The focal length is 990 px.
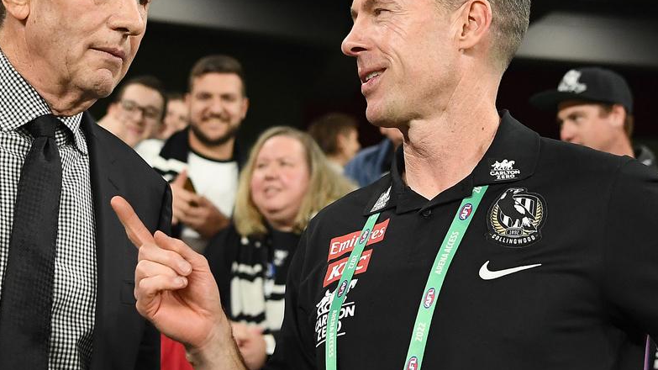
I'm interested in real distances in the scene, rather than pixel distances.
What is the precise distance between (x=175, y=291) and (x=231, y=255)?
2.18m

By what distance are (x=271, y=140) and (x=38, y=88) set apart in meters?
2.35

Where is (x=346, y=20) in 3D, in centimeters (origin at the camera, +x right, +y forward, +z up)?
(16, 918, 153)

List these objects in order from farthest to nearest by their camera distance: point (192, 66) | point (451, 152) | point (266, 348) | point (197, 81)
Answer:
point (192, 66)
point (197, 81)
point (266, 348)
point (451, 152)

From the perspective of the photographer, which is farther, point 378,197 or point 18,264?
point 378,197

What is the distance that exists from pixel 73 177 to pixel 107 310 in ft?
0.80

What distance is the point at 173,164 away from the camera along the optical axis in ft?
14.6

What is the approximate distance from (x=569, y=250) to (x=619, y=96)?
2.77m

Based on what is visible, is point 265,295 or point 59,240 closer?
point 59,240

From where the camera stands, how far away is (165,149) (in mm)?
4498

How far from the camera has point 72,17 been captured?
1.63 m

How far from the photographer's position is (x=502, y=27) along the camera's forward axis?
193 cm

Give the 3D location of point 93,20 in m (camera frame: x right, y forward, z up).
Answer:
(-0.40, 1.64, 0.28)

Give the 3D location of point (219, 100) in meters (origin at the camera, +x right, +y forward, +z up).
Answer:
(-0.51, 4.54, 0.39)

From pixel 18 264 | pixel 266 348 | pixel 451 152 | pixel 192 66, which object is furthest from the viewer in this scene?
pixel 192 66

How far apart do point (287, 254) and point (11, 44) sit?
218 centimetres

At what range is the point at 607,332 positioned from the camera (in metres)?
1.61

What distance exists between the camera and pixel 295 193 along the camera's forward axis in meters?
3.87

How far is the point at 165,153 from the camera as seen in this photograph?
4483 mm

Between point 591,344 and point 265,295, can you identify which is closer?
point 591,344

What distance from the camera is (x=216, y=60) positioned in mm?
4694

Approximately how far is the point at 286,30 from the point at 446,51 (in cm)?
733

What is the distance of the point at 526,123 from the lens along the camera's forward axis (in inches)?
349
